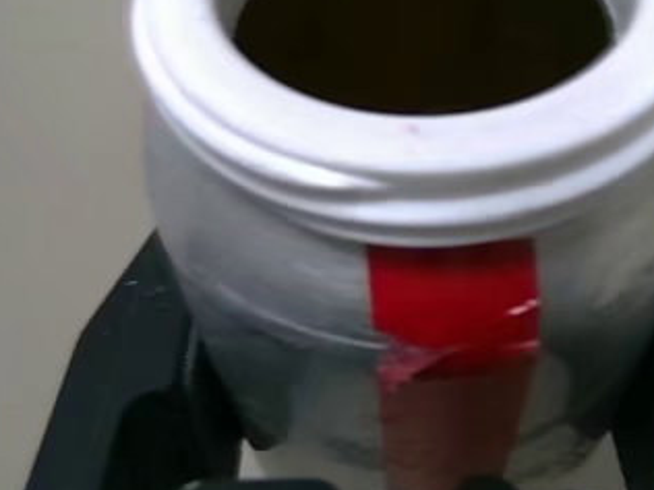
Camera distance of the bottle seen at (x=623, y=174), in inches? The bottle seen at (x=623, y=174) sits about 2.4 inches away.
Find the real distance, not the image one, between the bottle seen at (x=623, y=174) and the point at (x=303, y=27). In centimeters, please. Estimated: 4.3 centimeters.
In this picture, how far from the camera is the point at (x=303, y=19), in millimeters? About 89 millimeters.
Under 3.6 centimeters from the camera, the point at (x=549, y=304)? no
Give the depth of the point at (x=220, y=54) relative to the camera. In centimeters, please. I'd say 6.4 centimeters.
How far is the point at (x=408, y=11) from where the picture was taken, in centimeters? Estimated at 9.1 centimeters.
